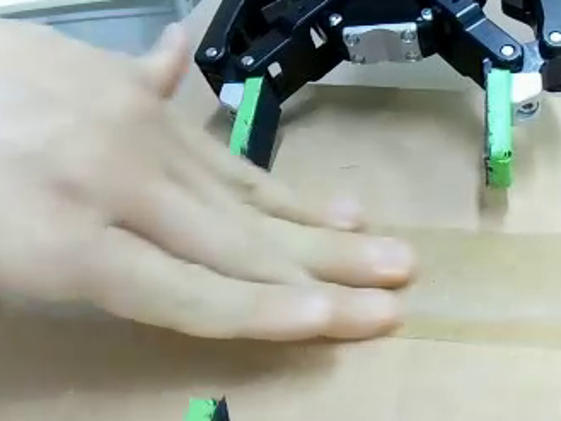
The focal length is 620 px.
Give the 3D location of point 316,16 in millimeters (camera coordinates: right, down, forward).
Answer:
(14, -81, 249)

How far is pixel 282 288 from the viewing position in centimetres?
17.0

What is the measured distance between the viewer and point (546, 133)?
9.38 inches

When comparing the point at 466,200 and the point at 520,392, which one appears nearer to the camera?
the point at 520,392

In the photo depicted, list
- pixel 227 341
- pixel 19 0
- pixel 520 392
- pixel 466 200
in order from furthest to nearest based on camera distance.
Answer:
pixel 19 0
pixel 466 200
pixel 227 341
pixel 520 392

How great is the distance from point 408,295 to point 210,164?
0.07 meters

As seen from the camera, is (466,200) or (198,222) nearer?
(198,222)

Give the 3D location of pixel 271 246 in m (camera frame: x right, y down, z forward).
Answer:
(-0.003, 0.010, 0.178)

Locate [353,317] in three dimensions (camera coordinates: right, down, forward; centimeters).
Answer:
(2.0, 3.0, 17.2)

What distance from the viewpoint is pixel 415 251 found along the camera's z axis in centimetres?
20.1

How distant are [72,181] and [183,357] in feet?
0.19

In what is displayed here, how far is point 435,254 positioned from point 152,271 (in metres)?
0.10

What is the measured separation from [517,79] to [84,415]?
6.95 inches

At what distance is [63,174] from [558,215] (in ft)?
0.53

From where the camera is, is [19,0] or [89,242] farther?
[19,0]

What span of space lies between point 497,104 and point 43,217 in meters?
0.15

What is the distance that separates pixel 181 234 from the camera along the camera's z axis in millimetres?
163

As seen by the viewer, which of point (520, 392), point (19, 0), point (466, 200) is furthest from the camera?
point (19, 0)

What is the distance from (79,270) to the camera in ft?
0.48

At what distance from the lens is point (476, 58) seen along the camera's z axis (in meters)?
0.22

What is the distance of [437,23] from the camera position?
0.756 feet

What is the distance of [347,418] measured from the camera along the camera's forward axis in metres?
0.15

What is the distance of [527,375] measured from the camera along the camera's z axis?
0.15 metres
